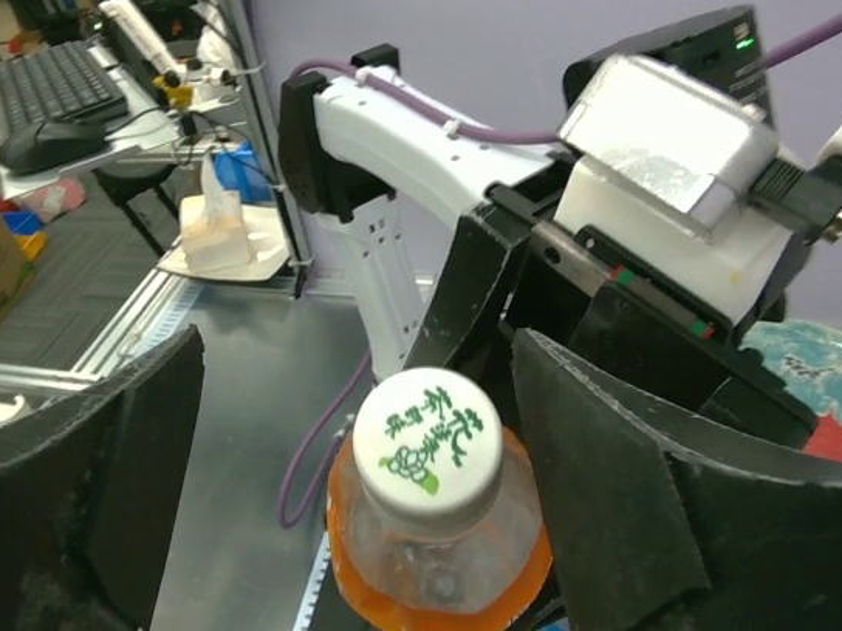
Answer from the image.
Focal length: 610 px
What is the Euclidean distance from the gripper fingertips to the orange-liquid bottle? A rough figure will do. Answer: 5 centimeters
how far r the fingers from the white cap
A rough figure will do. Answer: 3 centimeters
